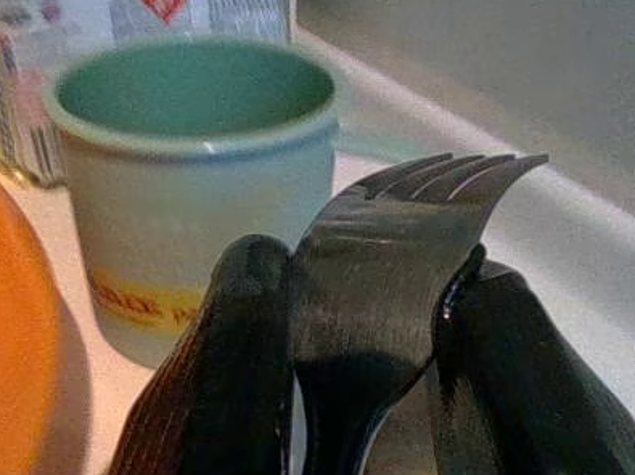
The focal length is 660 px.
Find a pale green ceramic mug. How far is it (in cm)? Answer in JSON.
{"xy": [193, 174], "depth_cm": 15.4}
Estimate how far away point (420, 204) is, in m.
0.104
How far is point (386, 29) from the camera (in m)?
0.305
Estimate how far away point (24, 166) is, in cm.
26.5
